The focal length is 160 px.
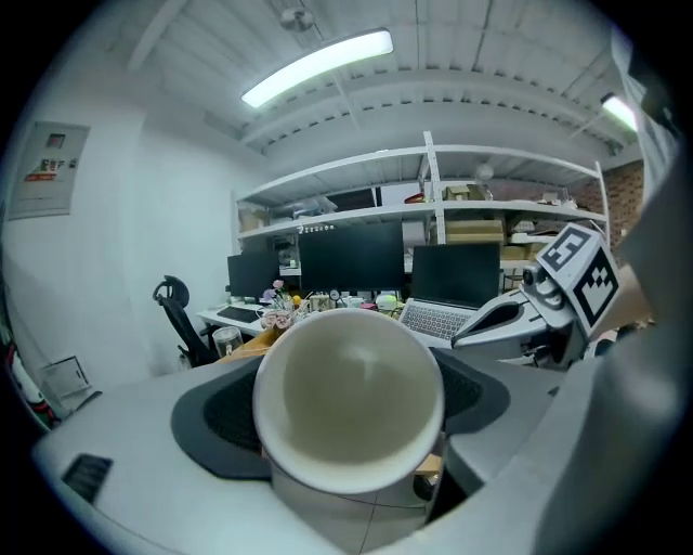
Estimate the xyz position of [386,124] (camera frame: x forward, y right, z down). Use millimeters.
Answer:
(1490, 439, -1742)

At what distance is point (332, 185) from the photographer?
5.178 feet

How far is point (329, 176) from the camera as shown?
4.324 feet

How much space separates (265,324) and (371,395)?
735mm

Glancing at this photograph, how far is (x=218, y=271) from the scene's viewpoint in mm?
1418

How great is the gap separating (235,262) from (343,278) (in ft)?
3.302

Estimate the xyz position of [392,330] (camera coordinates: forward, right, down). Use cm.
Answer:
(8.9, 2.5, 3.2)

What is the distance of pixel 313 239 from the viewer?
3.052 feet

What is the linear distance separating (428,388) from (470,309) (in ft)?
1.914

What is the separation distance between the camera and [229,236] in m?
1.555

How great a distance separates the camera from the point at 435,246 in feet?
2.089

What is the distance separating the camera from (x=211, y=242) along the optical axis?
1.337 meters

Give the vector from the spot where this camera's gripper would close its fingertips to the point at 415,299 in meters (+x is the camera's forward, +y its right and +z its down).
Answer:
(0.567, 0.283, 0.062)

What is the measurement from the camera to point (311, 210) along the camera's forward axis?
150.1 centimetres

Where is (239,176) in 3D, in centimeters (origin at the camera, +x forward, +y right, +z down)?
(161.9, -133.3, -119.5)

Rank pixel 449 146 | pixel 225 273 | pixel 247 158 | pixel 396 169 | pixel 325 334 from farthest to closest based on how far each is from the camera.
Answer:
1. pixel 247 158
2. pixel 225 273
3. pixel 396 169
4. pixel 449 146
5. pixel 325 334

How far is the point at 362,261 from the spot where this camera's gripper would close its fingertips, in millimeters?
771

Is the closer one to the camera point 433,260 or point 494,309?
point 494,309

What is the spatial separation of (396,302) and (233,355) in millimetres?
725

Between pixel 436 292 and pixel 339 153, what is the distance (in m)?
2.100

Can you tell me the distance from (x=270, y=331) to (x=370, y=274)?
628 millimetres

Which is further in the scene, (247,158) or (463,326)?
(247,158)

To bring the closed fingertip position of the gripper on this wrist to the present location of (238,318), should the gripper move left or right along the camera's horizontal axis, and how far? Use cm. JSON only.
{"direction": "left", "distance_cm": 76.1}

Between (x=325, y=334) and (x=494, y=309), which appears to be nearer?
(x=325, y=334)

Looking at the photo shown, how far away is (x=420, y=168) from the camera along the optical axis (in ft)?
4.020

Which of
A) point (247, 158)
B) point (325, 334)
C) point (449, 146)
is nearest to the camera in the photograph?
point (325, 334)

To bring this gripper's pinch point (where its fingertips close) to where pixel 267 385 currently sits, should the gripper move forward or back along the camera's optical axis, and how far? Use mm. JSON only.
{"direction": "back", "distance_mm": 38}
